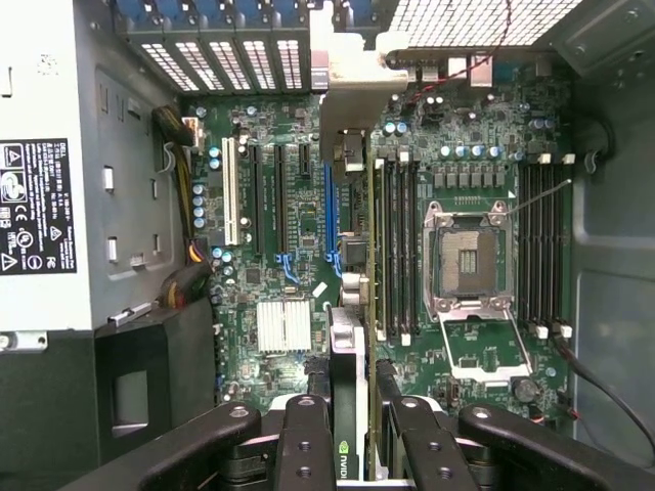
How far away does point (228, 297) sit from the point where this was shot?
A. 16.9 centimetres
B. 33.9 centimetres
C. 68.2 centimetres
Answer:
B
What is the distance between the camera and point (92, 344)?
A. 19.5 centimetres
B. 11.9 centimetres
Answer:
A
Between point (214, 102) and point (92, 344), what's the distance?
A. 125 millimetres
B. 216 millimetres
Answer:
B
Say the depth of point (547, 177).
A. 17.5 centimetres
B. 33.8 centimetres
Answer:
B
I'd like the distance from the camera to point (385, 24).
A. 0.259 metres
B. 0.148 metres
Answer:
A
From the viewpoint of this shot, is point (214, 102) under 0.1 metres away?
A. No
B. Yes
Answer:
A
